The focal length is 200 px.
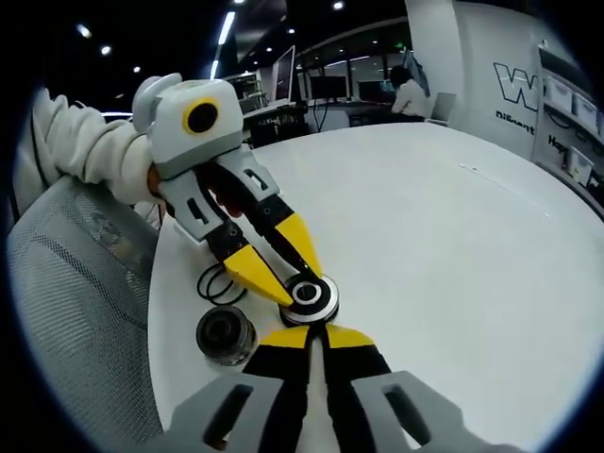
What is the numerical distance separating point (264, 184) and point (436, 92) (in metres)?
2.462

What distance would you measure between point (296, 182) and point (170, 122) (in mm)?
237

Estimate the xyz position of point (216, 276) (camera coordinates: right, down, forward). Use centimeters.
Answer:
(-9.1, 4.4, 17.7)

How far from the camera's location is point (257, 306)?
0.148 meters

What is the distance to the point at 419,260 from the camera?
0.163 meters

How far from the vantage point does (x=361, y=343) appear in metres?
0.084

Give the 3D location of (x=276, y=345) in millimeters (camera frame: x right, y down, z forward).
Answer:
(-16, 55, 85)

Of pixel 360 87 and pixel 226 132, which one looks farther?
pixel 360 87

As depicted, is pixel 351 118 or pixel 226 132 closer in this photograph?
pixel 226 132

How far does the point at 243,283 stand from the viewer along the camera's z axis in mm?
121

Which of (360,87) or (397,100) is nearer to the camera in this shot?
(397,100)

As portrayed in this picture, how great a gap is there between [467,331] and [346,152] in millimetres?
412

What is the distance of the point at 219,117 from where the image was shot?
0.117 metres

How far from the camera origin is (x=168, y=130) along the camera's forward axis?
3.67 inches

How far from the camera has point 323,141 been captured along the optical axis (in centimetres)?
53.0

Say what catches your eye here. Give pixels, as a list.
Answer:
- mesh chair (86, 284)

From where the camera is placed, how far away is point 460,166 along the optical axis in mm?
329

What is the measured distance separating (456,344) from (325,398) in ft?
0.315
